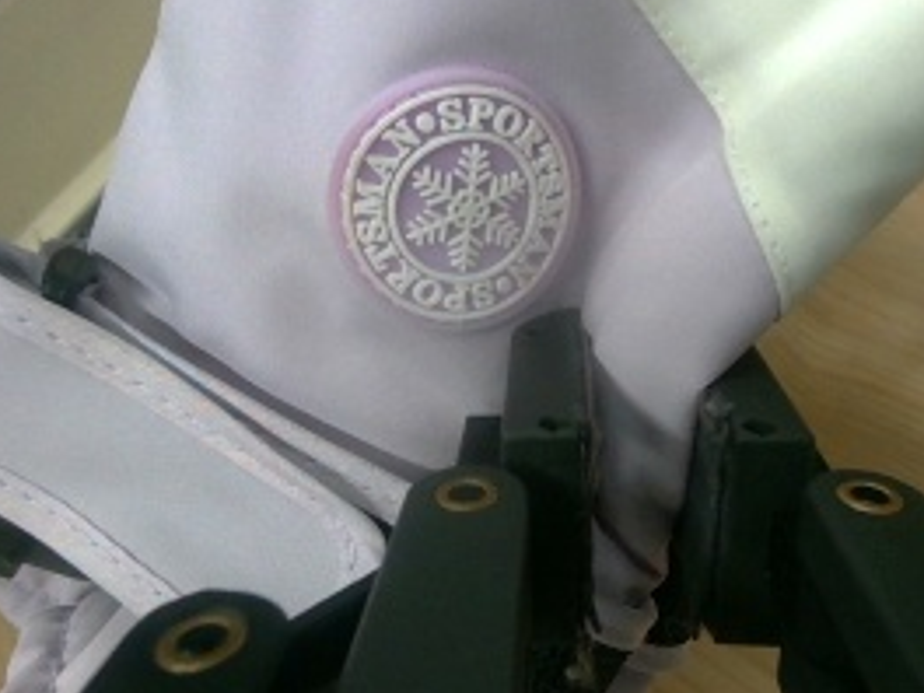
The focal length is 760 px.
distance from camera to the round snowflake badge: 8.6 centimeters
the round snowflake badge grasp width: 2.6 centimeters
